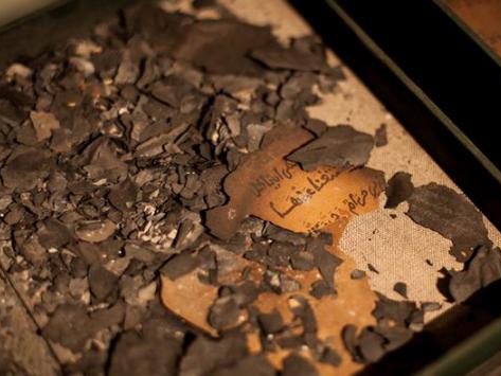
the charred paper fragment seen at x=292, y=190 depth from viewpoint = 0.530 m
